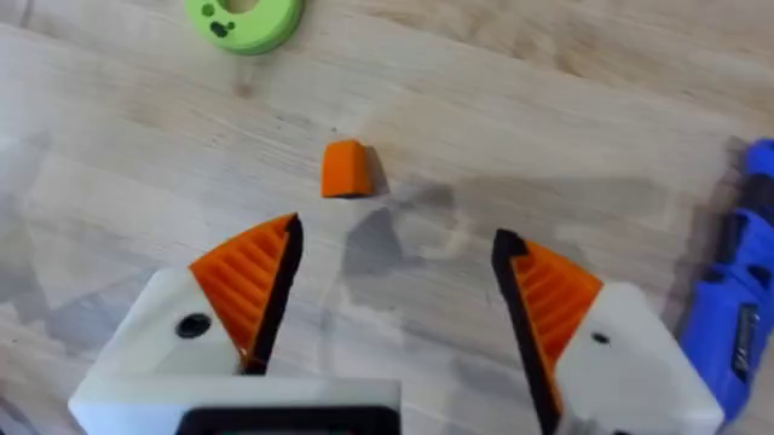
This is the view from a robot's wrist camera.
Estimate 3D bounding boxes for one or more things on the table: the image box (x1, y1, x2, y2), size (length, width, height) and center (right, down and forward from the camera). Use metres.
- orange block: [322, 140, 374, 198]; [0.038, 0.029, 0.066]; [-0.027, -0.033, 0.314] m

